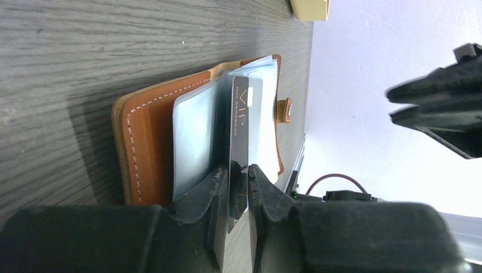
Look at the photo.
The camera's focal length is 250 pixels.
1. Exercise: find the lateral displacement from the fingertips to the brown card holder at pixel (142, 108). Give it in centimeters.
2.7 to the left
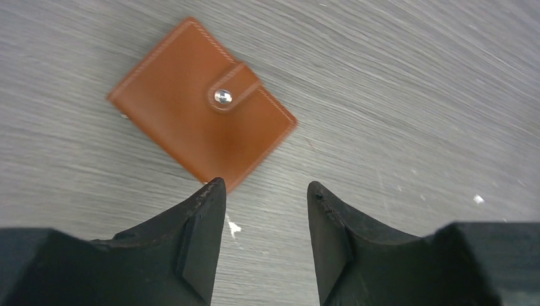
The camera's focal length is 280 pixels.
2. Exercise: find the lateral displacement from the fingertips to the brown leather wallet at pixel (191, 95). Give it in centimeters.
4.9 to the left
